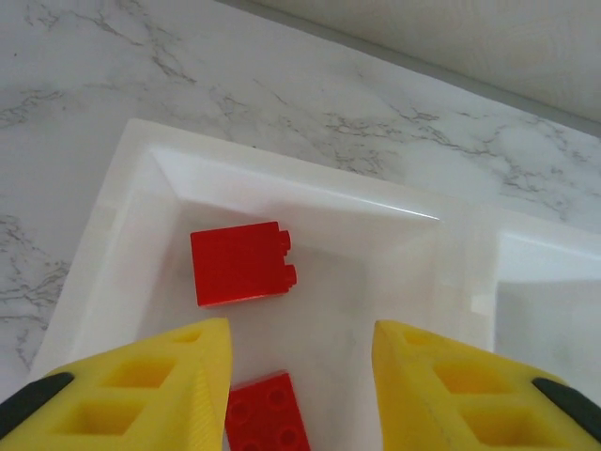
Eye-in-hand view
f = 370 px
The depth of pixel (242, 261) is 15.7 cm.
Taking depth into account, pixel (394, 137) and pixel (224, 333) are 17.4 cm apart.
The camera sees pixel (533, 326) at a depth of 19.9 cm.
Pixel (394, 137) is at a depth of 22.2 cm.
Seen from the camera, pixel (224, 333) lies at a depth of 8.6 cm.
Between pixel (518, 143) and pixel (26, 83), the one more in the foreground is pixel (26, 83).
